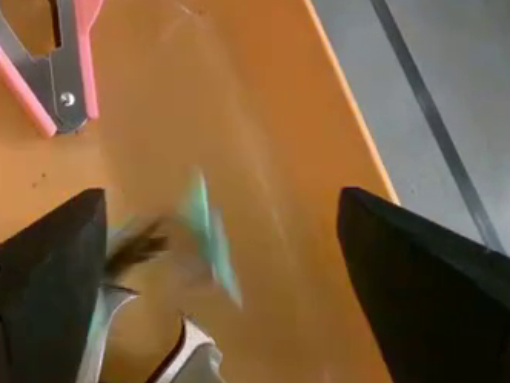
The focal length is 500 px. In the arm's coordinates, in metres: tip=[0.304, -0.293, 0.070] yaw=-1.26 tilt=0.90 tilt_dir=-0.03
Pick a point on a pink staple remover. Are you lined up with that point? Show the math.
Pink staple remover: at (66, 76)
Going straight down, the gripper lands at: (129, 266)
Offset right in the image: about -0.030 m
Offset up in the image: about 0.059 m
Image right, in the arm's axes = (cos(yaw), sin(yaw)) = (cos(-1.26), sin(-1.26)) = (0.306, -0.952)
Image up, in the arm's axes = (-sin(yaw), cos(yaw)) = (0.952, 0.306)
Move = offset right * image right + offset up * image up = -0.030 * (0.306, -0.952) + 0.059 * (0.952, 0.306) = (0.047, 0.047) m
Target = tip + move = (0.304, -0.293) + (0.047, 0.047) = (0.351, -0.246) m
Length of the move = sqrt(0.047^2 + 0.047^2) = 0.066 m
Lined up (within 0.02 m)? 0.066 >= 0.02, so no
